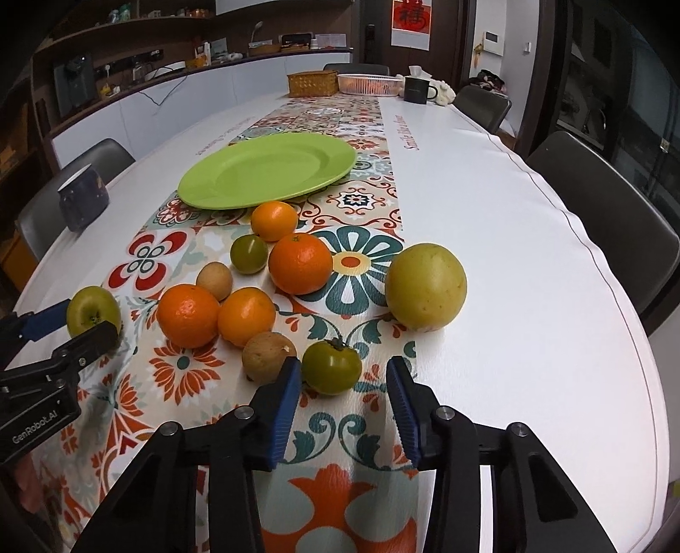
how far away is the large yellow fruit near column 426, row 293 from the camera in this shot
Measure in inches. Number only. 5.0
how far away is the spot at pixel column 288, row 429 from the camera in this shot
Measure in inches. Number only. 3.3
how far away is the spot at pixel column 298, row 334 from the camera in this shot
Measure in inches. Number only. 6.2
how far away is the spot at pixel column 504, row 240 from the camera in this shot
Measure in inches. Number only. 8.7
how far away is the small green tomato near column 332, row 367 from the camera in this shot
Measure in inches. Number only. 4.7
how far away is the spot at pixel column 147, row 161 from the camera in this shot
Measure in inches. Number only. 16.4
